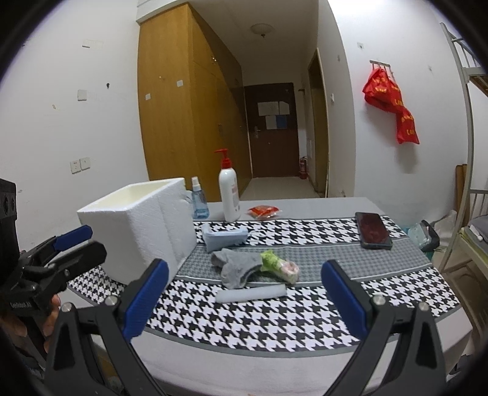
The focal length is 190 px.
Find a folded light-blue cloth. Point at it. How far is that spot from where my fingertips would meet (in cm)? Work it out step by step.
Where the fingertips would meet: at (246, 258), depth ≈ 12.9 cm
Folded light-blue cloth: at (224, 238), depth ≈ 38.8 cm
Ahead = object depth − fingertip depth = 38.8 − 12.9 = 25.9 cm
Right of the fingertips ≈ -4.3 cm
Down from the fingertips ≈ 2.8 cm
Straight-line distance = √(ahead² + right² + down²) = √(25.9² + (-4.3)² + 2.8²) = 26.4 cm
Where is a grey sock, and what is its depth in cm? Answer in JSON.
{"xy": [238, 266], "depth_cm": 30.2}
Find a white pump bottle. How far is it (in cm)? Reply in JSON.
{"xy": [229, 192], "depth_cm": 49.1}
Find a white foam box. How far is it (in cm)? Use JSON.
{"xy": [143, 235], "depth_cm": 24.7}
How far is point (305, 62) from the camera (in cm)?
232.2
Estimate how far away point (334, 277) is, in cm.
9.0
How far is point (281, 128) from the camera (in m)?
3.63
